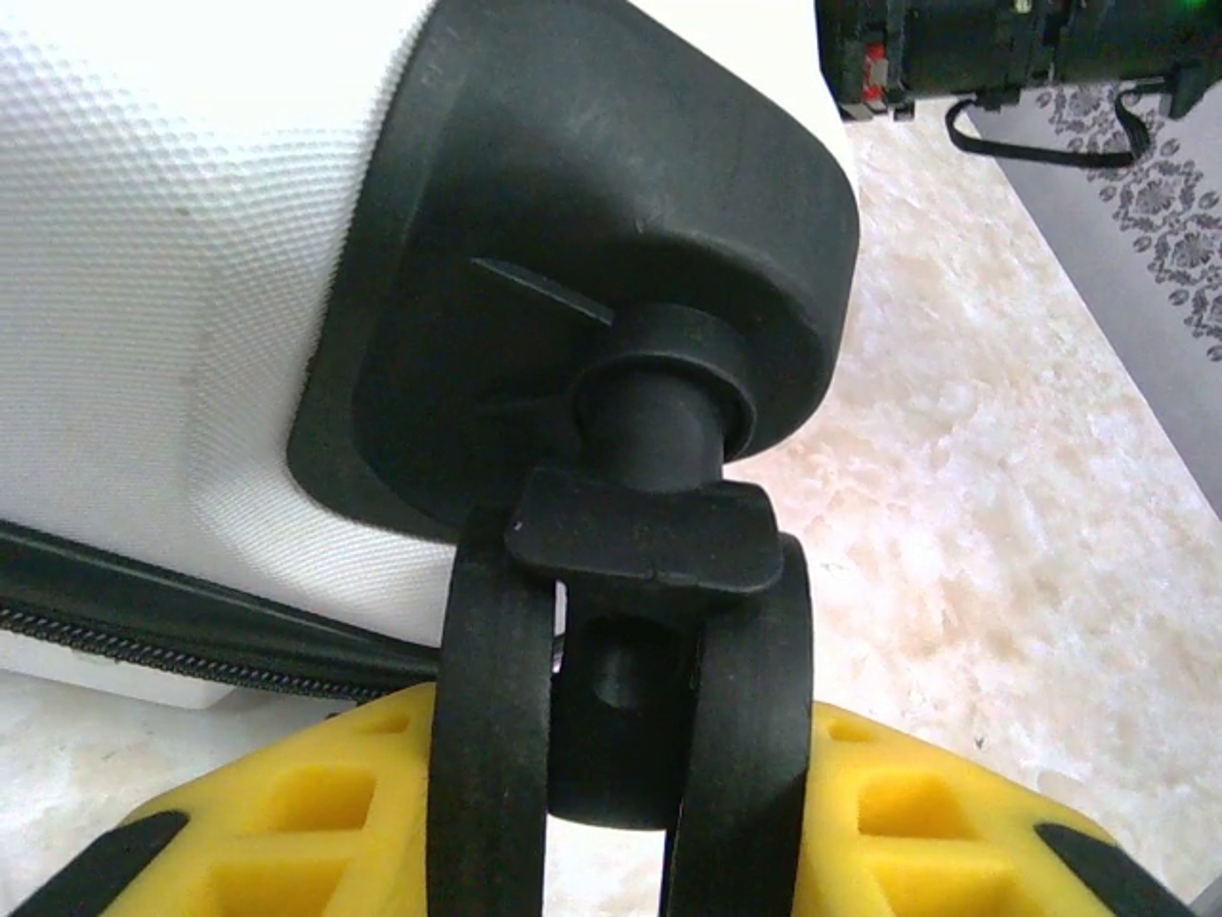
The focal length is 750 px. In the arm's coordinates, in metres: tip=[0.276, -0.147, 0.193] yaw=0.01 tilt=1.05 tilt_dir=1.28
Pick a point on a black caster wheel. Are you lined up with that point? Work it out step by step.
Black caster wheel: at (619, 688)
Going straight down, the gripper lands at: (604, 739)
Offset right in the image ≈ -0.006 m
Offset up in the image ≈ 0.002 m
Image right, in the arm's axes = (cos(yaw), sin(yaw)) = (cos(0.01), sin(0.01)) = (1.000, 0.010)
Image up, in the arm's axes = (-sin(yaw), cos(yaw)) = (-0.010, 1.000)
Move = offset right × image right + offset up × image up = -0.006 × (1.000, 0.010) + 0.002 × (-0.010, 1.000) = (-0.006, 0.002) m
New position = tip + move = (0.276, -0.147) + (-0.006, 0.002) = (0.270, -0.145) m
Distance to move = √((-0.006)² + 0.002²) = 0.006 m
Lined up (within 0.02 m)? 0.006 < 0.02, so yes
